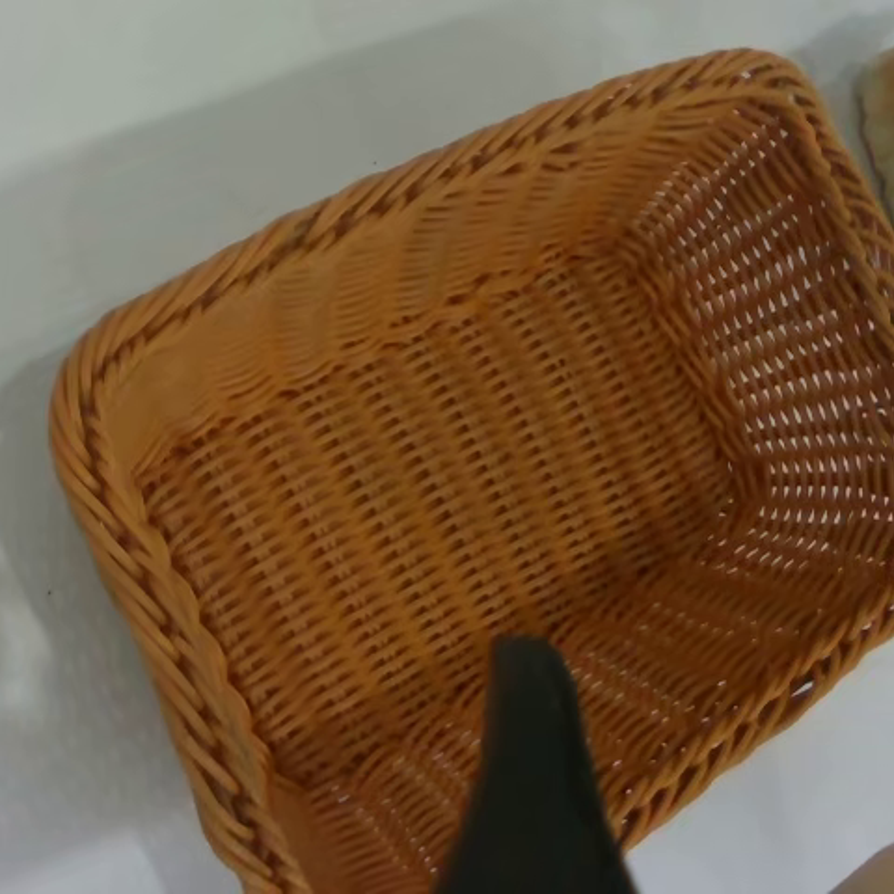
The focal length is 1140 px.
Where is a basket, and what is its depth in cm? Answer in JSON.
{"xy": [576, 382], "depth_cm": 43.6}
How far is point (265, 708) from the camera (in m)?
0.37
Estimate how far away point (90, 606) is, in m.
0.37
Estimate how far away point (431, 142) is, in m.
0.44
